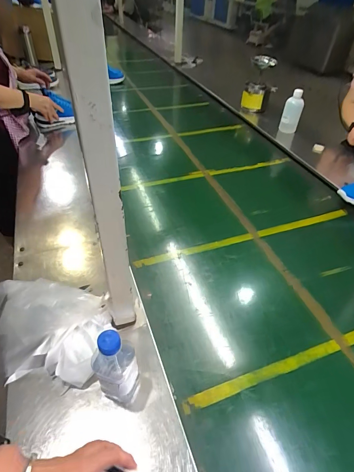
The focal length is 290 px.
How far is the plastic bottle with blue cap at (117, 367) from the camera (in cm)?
46.4
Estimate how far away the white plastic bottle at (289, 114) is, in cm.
129.5
